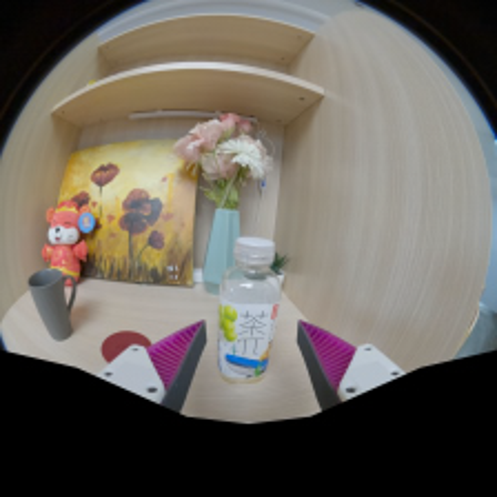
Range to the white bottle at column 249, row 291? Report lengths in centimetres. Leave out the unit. 17.6
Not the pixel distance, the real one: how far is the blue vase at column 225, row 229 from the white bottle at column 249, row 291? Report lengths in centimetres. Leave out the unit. 25.9
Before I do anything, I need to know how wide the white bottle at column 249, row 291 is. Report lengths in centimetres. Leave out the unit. 5.4
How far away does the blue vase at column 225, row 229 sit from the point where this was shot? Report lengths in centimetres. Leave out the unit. 41.7
